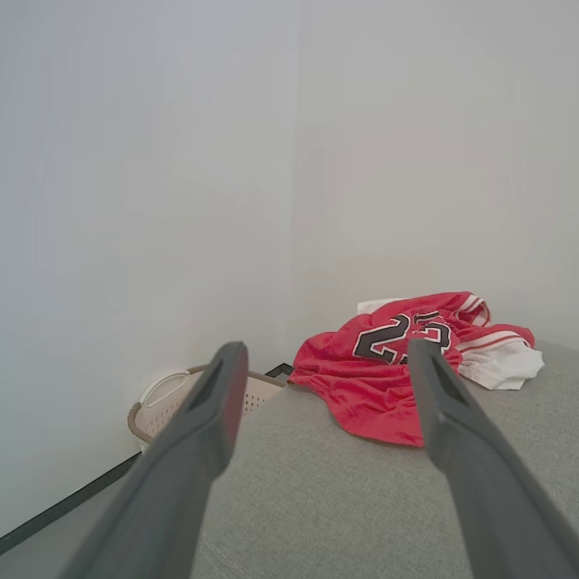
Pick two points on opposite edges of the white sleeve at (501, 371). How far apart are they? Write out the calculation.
Physical span ≈ 5.3 cm
Opposite edges: (501, 342), (501, 389)
Apparent span = 389 − 342 = 47 px
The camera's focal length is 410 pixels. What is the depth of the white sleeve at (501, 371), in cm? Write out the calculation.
Distance from the camera = focal length × physical span / apparent span = 410 × 5.3 / 47 = 46.2 cm
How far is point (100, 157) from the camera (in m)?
0.554
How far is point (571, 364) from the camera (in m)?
0.475
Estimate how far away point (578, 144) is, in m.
0.599
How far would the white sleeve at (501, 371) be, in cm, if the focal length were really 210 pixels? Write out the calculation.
Distance from the camera = focal length × physical span / apparent span = 210 × 5.3 / 47 = 23.7 cm
